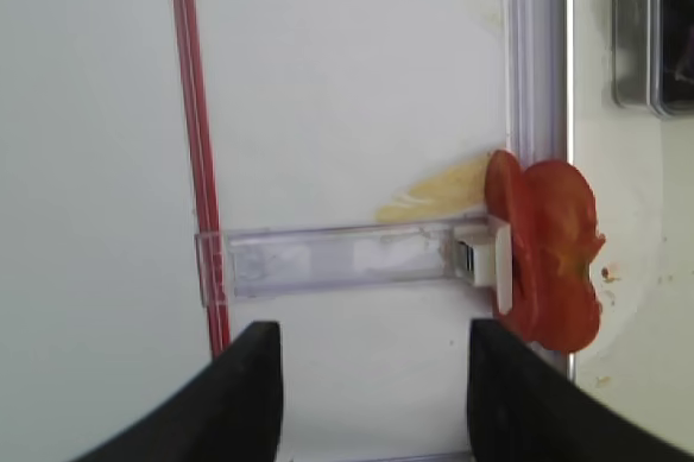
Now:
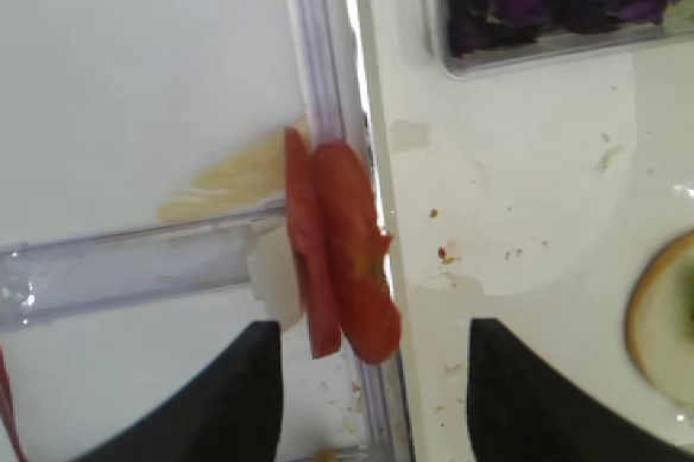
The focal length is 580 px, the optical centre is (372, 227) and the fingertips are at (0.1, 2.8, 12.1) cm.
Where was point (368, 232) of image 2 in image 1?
[580, 236]
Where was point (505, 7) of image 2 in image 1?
out of view
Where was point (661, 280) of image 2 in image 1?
out of view
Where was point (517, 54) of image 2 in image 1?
out of view
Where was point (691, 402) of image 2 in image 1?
out of view
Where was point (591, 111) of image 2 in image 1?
out of view
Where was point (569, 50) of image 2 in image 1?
out of view
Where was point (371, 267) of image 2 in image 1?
[578, 267]
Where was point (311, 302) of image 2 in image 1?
[523, 292]
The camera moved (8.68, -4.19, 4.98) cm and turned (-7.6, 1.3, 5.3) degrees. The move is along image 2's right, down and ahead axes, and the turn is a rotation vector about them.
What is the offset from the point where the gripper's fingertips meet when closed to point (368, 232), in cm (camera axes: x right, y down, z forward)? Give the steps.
In image 1: (580, 236)
Lens distortion: small
Corrected for the turn = (580, 236) rotated by (7.6, -1.3, -5.3) degrees = (563, 140)
Parallax in x = 563 - 368 = 195 px
Pixels from centre = 563 - 372 = 191 px
Depth = (focal length · move right - pixels from centre · move ahead) / parallax = (580 · 8.68 - 191 · 4.98) / 195 = (5034.4 - 951.18) / 195 = 4083.22 / 195 = 20.9 cm
Right of the camera = (x - centre x) · depth / focal length = (368 - 372) · 20.9 / 580 = -0.1 cm
Down from the camera = (y - centre y) · depth / focal length = (232 - 227) · 20.9 / 580 = 0.2 cm
Offset = (right, down, depth) - fingertips = (-0.1, 0.2, 20.9) - (0.1, 2.8, 12.1) = (-0.2, -2.6, 8.8) cm
Between the fingers? no
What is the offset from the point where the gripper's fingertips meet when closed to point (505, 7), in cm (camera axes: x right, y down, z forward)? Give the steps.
In image 1: out of view, so can't triangulate
Depth by eye ≈ 20.9 cm
Right of the camera = (x - centre x) · depth / focal length = (505 - 372) · 20.9 / 580 = 4.8 cm
Down from the camera = (y - centre y) · depth / focal length = (7 - 227) · 20.9 / 580 = -7.9 cm
Offset = (right, down, depth) - fingertips = (4.8, -7.9, 20.9) - (0.1, 2.8, 12.1) = (4.7, -10.7, 8.8) cm
Between the fingers? no
